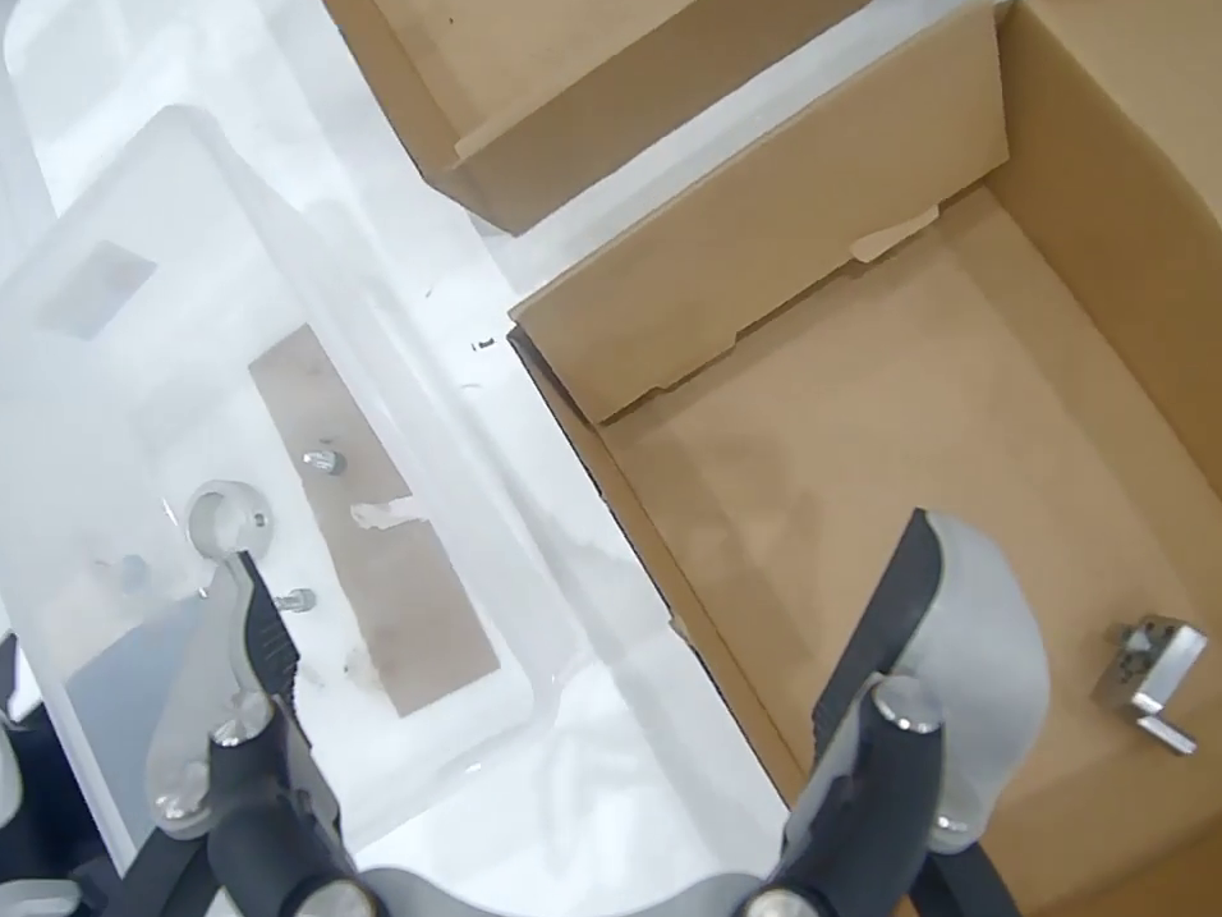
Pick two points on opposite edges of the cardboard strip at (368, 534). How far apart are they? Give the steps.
Physical size: about 21.6 cm
Opposite edges: (275, 347), (449, 695)
Size in the image = sqrt((449 - 275)^2 + (695 - 347)^2) = 389 px
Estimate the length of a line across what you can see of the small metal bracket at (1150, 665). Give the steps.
Physical size: about 4.4 cm
Opposite edges: (1144, 732), (1156, 616)
Size in the image = sqrt((1156 - 1144)^2 + (732 - 616)^2) = 117 px
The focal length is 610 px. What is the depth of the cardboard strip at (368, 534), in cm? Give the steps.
Distance from the camera = focal length * physical size / size in the image = 610 * 21.6 / 389 = 33.9 cm
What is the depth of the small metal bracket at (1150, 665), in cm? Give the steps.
Distance from the camera = focal length * physical size / size in the image = 610 * 4.4 / 117 = 22.9 cm
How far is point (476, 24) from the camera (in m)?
0.321
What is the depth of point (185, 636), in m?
0.327
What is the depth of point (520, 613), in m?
0.300
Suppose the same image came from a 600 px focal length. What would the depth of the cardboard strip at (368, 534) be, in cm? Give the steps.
Distance from the camera = focal length * physical size / size in the image = 600 * 21.6 / 389 = 33.3 cm
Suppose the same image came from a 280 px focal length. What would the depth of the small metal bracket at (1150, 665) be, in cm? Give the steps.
Distance from the camera = focal length * physical size / size in the image = 280 * 4.4 / 117 = 10.5 cm
